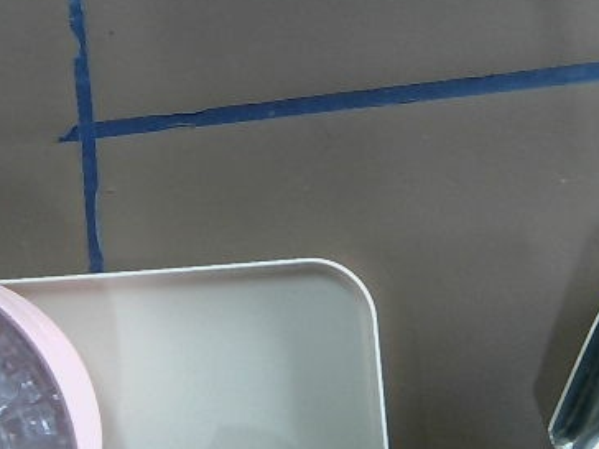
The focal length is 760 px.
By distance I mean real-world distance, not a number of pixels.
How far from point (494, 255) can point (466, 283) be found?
2.2 cm

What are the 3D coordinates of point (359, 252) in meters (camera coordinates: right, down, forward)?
(0.034, 0.016, 0.435)

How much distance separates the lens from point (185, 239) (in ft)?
1.481

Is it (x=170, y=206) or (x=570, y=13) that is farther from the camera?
(x=170, y=206)

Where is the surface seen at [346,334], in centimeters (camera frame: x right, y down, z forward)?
(2.6, 6.2, 43.4)

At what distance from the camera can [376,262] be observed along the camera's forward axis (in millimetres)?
434

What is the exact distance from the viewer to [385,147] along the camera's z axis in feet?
1.411

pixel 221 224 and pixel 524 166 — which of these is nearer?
pixel 524 166

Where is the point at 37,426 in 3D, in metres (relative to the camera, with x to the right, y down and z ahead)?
(-0.138, 0.106, 0.405)

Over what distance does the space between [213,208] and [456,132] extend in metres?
0.146

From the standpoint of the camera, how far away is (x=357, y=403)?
0.435 metres

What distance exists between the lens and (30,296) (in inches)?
18.33

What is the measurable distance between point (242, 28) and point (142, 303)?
173 millimetres

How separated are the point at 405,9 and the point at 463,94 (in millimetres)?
58

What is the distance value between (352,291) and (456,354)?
66mm

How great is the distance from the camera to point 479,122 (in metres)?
0.421

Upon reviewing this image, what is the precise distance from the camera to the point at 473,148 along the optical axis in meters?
0.422

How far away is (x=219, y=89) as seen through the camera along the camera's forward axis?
0.444 metres

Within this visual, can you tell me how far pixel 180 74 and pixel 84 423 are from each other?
0.202m

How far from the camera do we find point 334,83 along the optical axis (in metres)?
0.433
